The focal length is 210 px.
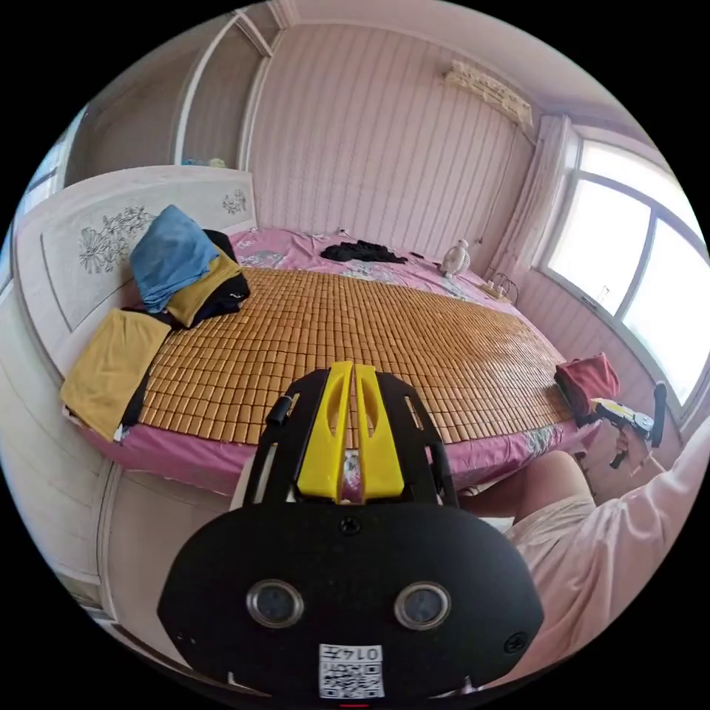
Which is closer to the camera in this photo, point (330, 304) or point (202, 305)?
point (202, 305)

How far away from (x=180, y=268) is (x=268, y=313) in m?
0.36

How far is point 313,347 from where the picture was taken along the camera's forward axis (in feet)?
2.08

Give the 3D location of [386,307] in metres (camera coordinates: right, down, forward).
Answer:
(0.135, -0.263, 0.961)

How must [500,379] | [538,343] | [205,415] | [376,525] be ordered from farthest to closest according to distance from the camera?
[538,343], [500,379], [205,415], [376,525]

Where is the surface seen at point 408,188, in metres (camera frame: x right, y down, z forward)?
(0.571, -1.965, 1.818)

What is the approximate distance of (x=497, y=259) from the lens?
2.29m

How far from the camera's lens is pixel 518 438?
1.749 ft

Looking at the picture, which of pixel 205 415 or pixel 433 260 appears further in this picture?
pixel 433 260

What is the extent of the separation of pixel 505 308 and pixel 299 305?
1736 millimetres

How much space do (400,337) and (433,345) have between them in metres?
0.14

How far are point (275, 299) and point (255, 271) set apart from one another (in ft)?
1.24

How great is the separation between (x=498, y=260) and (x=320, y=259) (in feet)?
8.17

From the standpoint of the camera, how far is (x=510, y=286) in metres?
2.14

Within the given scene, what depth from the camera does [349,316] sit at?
0.81 meters

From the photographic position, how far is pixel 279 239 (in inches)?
64.09

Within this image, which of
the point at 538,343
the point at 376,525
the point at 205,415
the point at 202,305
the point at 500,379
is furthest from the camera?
the point at 538,343

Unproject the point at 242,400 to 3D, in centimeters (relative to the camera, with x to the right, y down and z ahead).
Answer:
(-27.5, 8.9, 45.2)

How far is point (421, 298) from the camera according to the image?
1143 mm

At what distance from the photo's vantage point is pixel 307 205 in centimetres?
189.4

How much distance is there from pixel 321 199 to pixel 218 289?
6.583ft

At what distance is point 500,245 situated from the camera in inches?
86.67

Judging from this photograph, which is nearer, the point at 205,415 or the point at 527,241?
the point at 205,415
